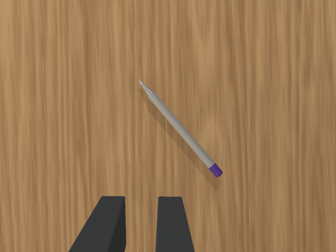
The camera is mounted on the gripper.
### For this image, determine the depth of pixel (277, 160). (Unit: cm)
22.9cm

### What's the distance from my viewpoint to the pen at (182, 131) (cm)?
23.3cm

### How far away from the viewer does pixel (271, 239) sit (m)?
0.232m

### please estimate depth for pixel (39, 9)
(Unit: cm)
25.9cm

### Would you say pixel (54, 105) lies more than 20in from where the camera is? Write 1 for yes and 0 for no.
0

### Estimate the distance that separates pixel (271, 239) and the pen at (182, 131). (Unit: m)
0.127m

